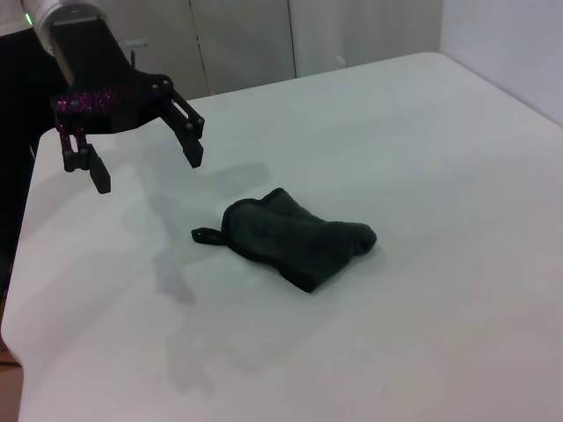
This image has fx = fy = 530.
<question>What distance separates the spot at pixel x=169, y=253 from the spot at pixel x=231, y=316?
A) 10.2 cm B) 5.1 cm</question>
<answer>A</answer>
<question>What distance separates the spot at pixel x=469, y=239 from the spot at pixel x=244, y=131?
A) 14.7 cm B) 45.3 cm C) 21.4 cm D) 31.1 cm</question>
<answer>D</answer>
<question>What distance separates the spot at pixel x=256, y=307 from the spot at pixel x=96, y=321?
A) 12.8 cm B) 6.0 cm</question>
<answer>A</answer>
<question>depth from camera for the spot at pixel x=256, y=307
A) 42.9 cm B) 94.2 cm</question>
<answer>A</answer>
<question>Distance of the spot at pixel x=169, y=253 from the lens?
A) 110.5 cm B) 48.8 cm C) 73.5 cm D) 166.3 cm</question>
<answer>B</answer>
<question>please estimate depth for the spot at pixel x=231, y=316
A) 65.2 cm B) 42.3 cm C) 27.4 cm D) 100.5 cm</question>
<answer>B</answer>
